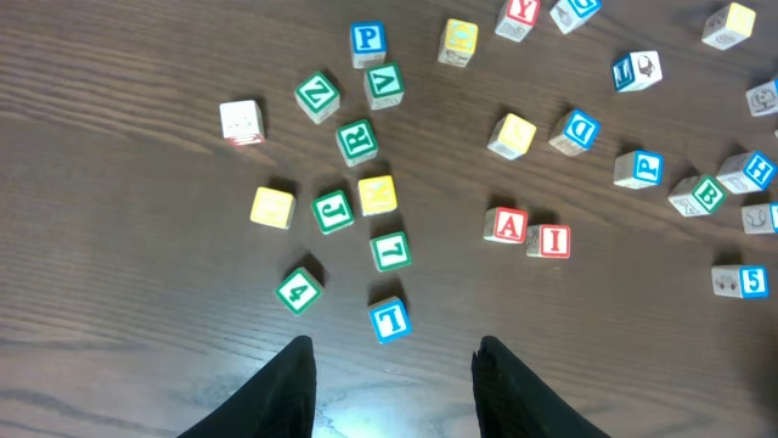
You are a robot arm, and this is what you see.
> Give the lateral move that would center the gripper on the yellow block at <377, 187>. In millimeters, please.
13 mm left, roughly.
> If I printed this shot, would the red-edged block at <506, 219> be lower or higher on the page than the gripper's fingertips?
The red-edged block at <506, 219> is higher in the shot.
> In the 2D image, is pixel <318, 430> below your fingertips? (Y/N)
Y.
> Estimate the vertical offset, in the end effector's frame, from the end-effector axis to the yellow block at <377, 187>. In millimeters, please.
You'd move 58 mm down.
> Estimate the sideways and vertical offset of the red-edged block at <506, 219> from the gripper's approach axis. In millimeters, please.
You'd move 105 mm right and 88 mm down.
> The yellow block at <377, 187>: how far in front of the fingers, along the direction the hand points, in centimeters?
Looks like 25.7 cm.
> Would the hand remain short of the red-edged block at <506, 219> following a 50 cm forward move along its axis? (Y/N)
N
